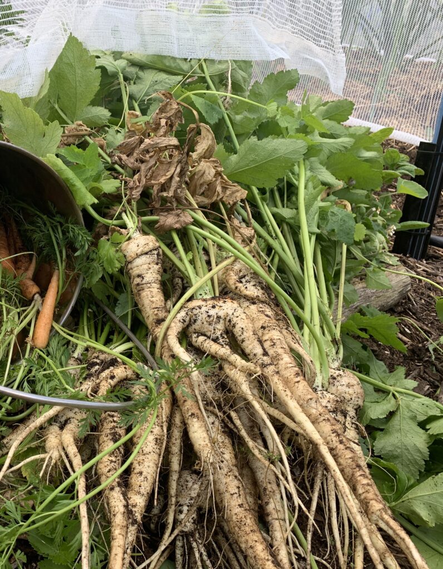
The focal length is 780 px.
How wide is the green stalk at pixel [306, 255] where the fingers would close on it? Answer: ~0.4 inches
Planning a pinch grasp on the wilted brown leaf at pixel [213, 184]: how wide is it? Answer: ~2.1 inches
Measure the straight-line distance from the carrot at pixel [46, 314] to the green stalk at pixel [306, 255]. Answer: ~13.1 inches
